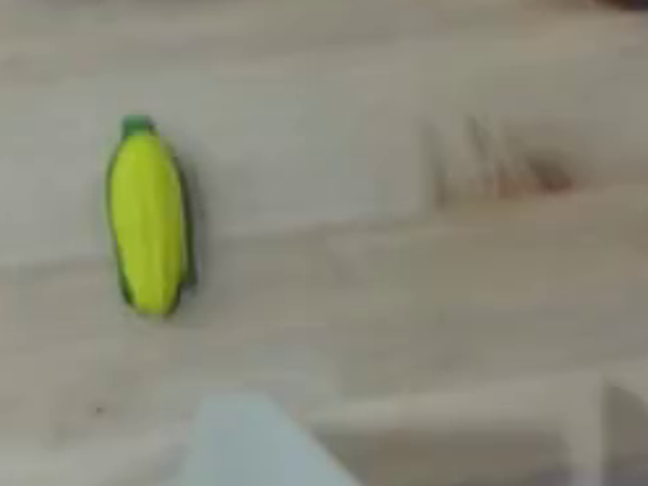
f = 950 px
the point at x=555, y=361 distance from lens: 478 millimeters
depth at the point at x=552, y=440: 465 millimeters
the point at x=516, y=111 depth estimate: 526 millimeters
the point at x=555, y=361 to the point at x=552, y=440 straight line: 41 millimeters
the point at x=432, y=382 distance from viewpoint: 477 millimeters
the point at x=14, y=421 distance to camera: 479 millimeters
the point at x=597, y=356 camera range: 478 millimeters
